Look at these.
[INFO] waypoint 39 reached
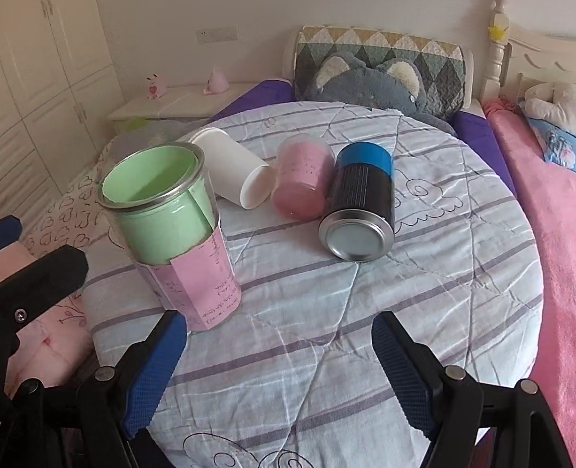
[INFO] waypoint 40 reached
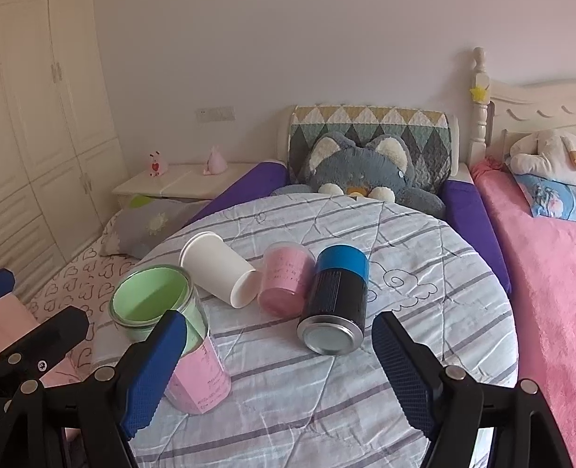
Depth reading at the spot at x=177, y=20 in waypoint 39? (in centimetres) 119.4
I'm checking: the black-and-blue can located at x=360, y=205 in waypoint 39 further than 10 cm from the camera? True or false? true
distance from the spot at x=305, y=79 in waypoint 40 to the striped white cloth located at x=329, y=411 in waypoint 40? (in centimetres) 131.3
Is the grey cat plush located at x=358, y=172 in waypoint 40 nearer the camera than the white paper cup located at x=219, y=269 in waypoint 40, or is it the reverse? white paper cup
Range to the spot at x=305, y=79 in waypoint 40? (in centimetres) 120.3
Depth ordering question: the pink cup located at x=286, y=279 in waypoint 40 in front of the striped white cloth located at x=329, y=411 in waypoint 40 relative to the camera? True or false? false
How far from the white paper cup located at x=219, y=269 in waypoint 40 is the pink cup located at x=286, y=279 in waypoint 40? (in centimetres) 8.4
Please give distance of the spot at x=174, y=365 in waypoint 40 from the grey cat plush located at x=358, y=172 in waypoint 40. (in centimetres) 96.9
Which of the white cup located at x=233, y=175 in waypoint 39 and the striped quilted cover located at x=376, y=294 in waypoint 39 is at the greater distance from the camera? white cup
